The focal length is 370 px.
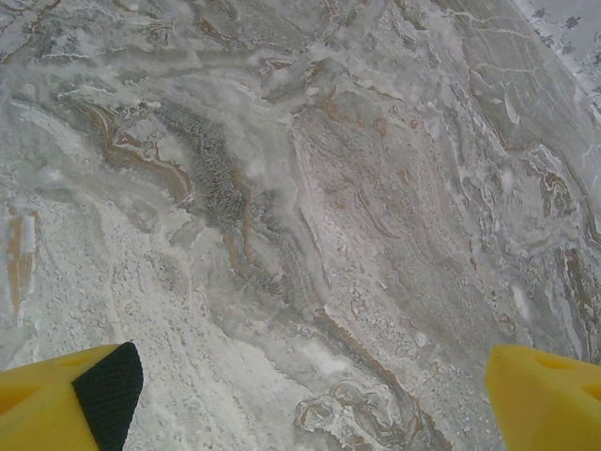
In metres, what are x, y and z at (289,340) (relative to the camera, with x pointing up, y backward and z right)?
(-0.075, -0.242, -0.010)

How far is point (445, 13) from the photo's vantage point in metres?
0.334

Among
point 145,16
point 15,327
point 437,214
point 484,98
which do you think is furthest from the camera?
point 484,98

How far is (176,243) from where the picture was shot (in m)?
0.222

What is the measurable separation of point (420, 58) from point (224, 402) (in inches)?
12.03

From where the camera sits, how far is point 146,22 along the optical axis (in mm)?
231

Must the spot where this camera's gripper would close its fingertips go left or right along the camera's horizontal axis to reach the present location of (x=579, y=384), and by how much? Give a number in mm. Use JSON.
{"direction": "right", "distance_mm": 49}

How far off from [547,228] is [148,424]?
0.369 meters

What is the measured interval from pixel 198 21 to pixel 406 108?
170mm

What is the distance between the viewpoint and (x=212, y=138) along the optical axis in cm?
23.8

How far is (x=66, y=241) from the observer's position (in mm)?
200

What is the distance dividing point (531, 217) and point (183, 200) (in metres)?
0.311

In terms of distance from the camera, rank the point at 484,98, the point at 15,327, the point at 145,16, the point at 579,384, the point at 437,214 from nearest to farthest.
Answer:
the point at 579,384 → the point at 15,327 → the point at 145,16 → the point at 437,214 → the point at 484,98

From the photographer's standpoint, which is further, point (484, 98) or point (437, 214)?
point (484, 98)

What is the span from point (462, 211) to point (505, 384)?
250 mm

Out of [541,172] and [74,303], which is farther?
[541,172]

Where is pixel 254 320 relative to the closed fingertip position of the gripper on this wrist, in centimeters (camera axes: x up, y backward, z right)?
(-2.5, -14.1, -3.4)

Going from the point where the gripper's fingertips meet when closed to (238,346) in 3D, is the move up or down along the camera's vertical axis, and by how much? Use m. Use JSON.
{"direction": "down", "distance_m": 0.040}

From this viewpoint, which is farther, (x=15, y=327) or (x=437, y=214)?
(x=437, y=214)

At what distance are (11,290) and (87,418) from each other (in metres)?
0.157

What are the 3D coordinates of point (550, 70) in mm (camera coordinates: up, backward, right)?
(163, -384, 259)

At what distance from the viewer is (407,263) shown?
0.284 metres

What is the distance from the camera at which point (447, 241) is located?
0.992 feet

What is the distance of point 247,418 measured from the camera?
225mm

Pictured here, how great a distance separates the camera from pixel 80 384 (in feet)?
0.235

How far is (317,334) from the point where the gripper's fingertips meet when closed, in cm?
16.1

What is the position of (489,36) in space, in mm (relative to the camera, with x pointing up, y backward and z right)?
(184, -354, 179)
